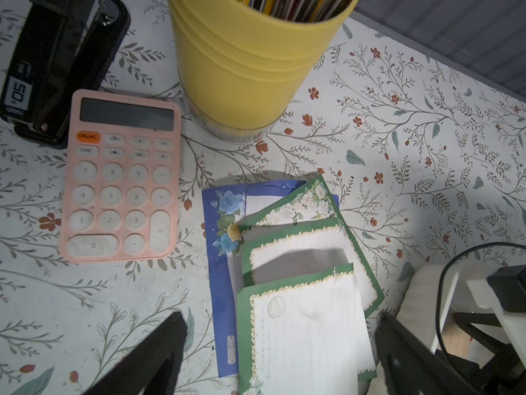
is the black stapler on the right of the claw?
No.
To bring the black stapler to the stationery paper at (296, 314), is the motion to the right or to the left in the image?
Right.
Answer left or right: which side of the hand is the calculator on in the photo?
Left.
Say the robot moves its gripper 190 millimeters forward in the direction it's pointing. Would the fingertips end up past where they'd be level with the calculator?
Yes.
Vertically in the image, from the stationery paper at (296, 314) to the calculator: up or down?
Up.
